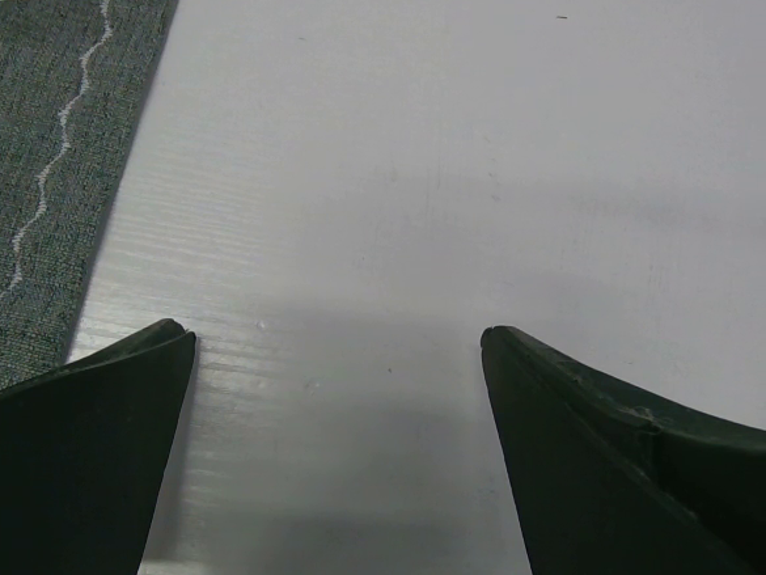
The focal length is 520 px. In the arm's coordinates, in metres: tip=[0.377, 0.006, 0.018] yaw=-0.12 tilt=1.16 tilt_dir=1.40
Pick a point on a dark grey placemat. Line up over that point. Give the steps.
Dark grey placemat: pixel (39, 79)
Spot straight below the gripper: (331, 341)
Offset right in the picture ≈ -0.099 m
Offset up in the picture ≈ 0.084 m
Picture right, in the arm's axes = (cos(yaw), sin(yaw)) = (cos(-0.12), sin(-0.12)) = (0.993, -0.120)
Picture up, in the arm's axes = (-sin(yaw), cos(yaw)) = (0.120, 0.993)
Move = offset right × picture right + offset up × picture up = -0.099 × (0.993, -0.120) + 0.084 × (0.120, 0.993) = (-0.088, 0.095) m
Goal = tip + move = (0.377, 0.006) + (-0.088, 0.095) = (0.289, 0.101) m
Distance to move = √((-0.088)² + 0.095²) = 0.129 m
Lined up before the move (within 0.02 m)? 0.129 ≥ 0.02, so no
